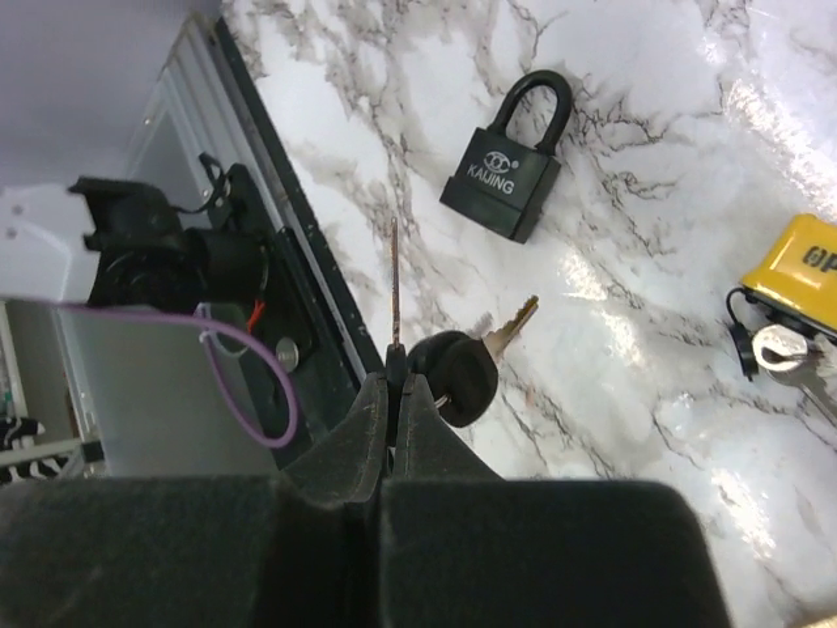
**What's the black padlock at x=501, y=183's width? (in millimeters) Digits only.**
51

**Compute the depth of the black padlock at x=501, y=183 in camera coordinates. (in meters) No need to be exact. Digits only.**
0.28

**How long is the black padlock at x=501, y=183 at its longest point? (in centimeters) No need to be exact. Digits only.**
9

